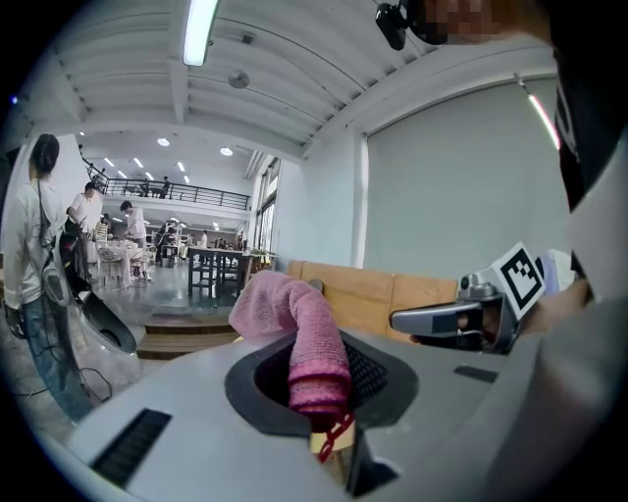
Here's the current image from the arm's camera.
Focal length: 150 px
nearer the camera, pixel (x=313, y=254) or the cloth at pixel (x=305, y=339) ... The cloth at pixel (x=305, y=339).
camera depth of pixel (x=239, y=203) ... 16.7 feet.
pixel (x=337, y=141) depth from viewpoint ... 5.3 feet.
